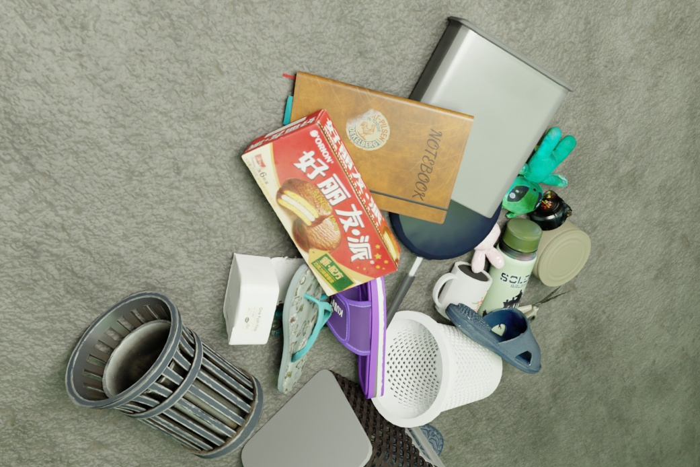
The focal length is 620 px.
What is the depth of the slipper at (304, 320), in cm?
94.9
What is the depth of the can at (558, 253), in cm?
119.1
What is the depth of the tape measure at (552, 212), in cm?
113.4
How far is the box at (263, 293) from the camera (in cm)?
91.4
